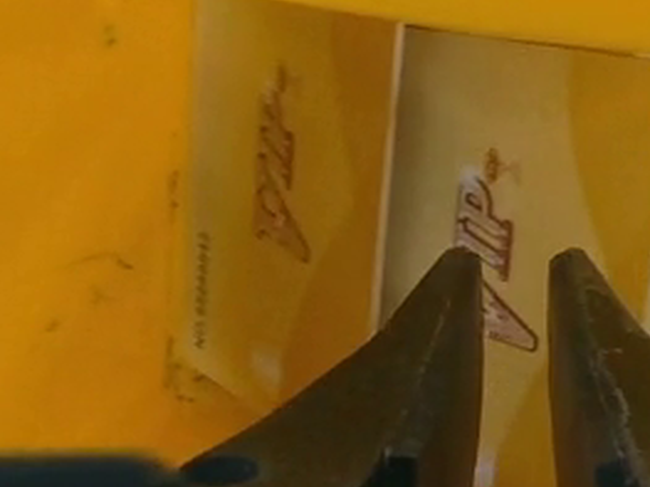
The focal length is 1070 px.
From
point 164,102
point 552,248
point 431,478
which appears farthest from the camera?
point 164,102

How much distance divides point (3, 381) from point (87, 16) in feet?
0.194

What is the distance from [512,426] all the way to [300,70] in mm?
73

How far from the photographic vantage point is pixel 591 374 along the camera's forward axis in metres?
0.096

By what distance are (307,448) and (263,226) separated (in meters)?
0.125

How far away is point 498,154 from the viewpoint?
173 mm

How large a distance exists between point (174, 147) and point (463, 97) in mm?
59

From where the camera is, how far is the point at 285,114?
7.72 inches

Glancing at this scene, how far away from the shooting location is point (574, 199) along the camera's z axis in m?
0.169

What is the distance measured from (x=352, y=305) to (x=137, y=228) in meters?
0.041

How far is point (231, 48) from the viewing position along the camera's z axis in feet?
0.650

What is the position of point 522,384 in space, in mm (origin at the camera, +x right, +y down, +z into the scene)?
(35, 24, 186)

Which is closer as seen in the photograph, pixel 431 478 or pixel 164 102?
pixel 431 478

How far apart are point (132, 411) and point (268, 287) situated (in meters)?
0.036

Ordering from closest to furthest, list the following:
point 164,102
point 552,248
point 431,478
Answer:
point 431,478, point 552,248, point 164,102

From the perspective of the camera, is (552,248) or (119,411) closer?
(552,248)

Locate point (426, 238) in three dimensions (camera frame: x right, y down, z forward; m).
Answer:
(0.018, -0.001, 0.184)

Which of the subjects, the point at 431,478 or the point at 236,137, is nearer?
the point at 431,478

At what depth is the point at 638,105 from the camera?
15.9cm

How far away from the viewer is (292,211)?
0.660 ft

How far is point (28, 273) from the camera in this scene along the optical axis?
17.9 cm

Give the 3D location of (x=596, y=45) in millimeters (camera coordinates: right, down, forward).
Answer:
(25, -18, 96)

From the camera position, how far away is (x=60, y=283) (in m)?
0.187
